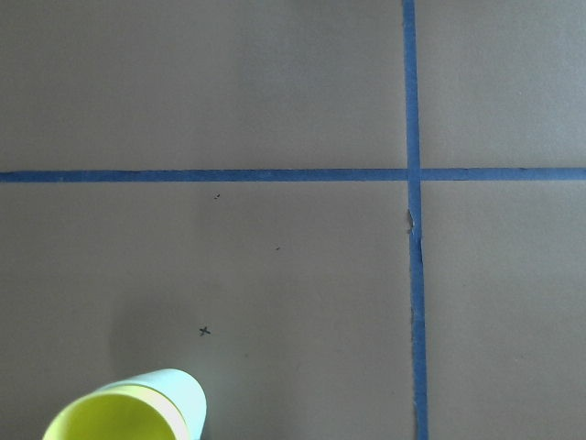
[request] Along the viewing direction, how far away is the surface at (524, 71)?
[reply] 353 mm
[request] Depth of the surface at (467, 234) from the viewer?
[reply] 336 mm
[request] From this vantage point, how far off is the surface at (533, 161)?
[reply] 343 mm
[request] distance from camera to the surface at (145, 208)?
[reply] 342 mm
[request] From where this photo was taken, how far away is the surface at (532, 326)?
[reply] 326 mm
